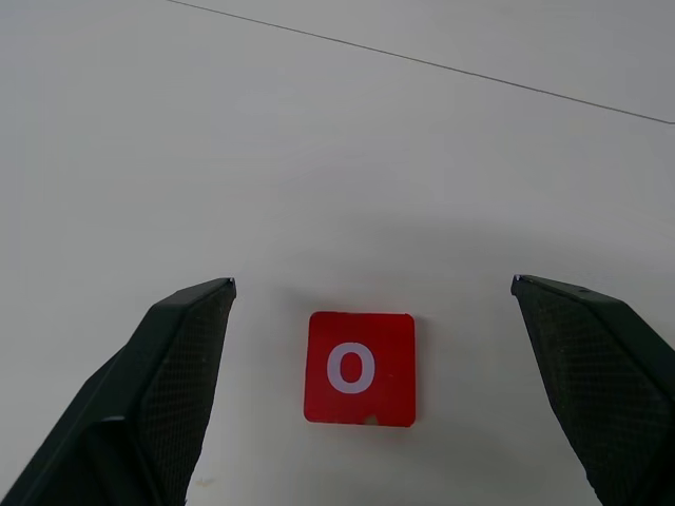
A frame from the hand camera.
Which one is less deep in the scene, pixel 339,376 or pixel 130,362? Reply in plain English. Closer: pixel 130,362
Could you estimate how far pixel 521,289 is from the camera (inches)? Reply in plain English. Pixel 521,289 sits about 3.9 inches away.
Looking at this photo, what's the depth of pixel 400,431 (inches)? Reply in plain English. 4.6 inches or so.
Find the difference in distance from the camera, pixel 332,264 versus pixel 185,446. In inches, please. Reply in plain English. By about 2.7 inches.
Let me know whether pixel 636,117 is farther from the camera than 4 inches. Yep.
